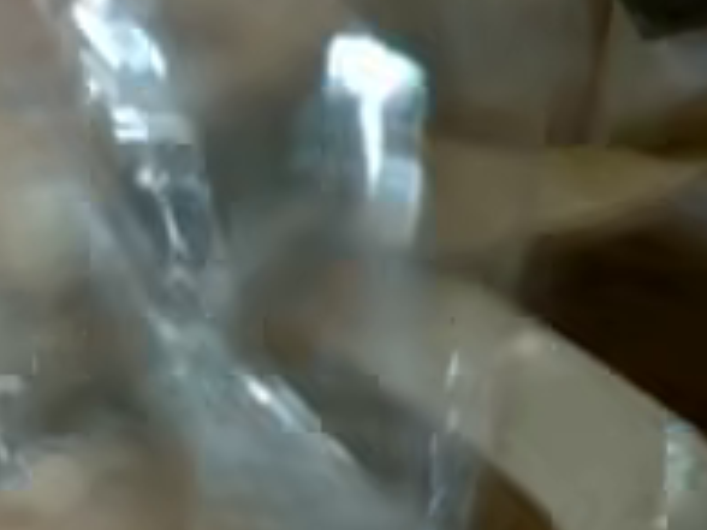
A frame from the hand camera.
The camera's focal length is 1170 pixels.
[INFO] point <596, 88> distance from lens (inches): 3.8
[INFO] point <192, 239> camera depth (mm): 97
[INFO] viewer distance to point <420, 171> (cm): 9.5
